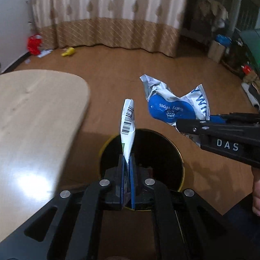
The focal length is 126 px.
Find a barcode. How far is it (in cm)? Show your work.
Pixel: (127, 125)
Opposite edges: (124, 134), (131, 107)
Span in the image = sqrt((131 - 124)^2 + (134 - 107)^2) = 28 px
Physical span ≈ 3.1 cm
Depth = focal length * physical span / span in the image = 126 * 3.1 / 28 = 14.0 cm
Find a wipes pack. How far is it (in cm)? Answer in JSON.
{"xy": [173, 108], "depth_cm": 15.5}
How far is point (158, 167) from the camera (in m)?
0.472
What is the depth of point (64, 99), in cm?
18.3
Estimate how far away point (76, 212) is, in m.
0.060
